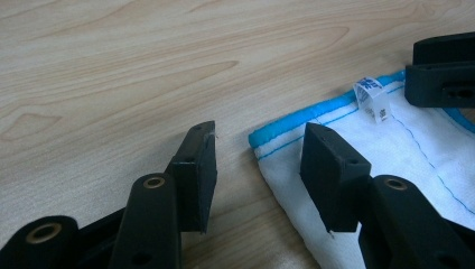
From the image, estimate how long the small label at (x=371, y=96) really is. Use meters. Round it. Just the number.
0.02
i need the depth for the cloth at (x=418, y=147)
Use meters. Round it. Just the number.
0.12
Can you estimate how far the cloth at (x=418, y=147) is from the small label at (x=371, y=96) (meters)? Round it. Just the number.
0.04
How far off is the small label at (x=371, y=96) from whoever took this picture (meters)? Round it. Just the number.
0.11
